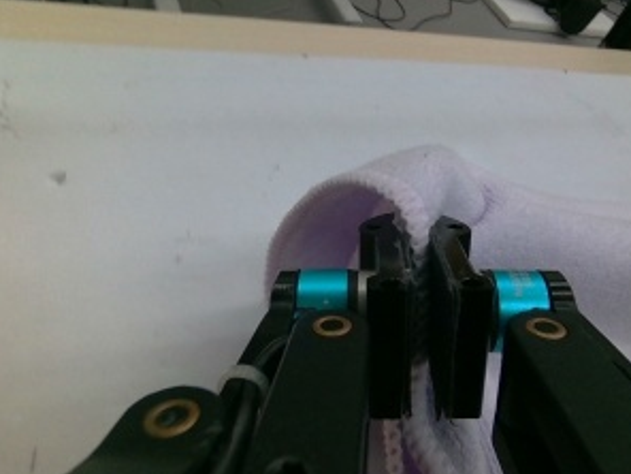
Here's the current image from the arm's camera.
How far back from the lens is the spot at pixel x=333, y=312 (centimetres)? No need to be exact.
The spot at pixel x=333, y=312 sits about 7 centimetres away.
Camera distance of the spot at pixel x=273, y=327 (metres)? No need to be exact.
0.08 metres or so.
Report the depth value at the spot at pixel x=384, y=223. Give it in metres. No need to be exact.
Roughly 0.10 metres from the viewpoint.
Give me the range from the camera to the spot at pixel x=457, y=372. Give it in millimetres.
Maybe 78 millimetres.
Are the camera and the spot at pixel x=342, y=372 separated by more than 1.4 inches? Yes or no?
yes
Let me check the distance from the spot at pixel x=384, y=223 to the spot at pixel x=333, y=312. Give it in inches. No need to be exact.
Somewhere around 1 inch.
